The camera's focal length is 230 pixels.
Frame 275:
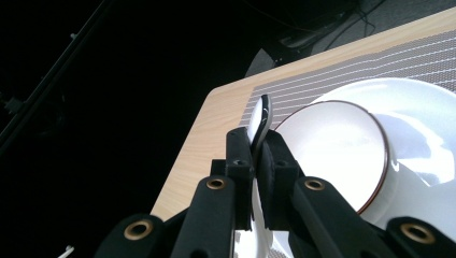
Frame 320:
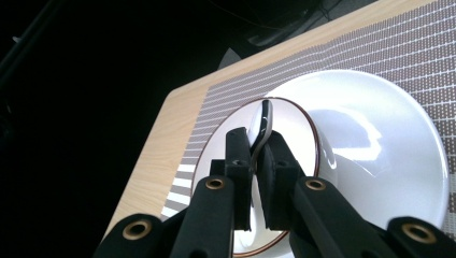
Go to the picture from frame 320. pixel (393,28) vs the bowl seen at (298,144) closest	the bowl seen at (298,144)
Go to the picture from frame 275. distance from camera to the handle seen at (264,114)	3.7 inches
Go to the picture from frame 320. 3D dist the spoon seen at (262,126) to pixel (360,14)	9.0 inches
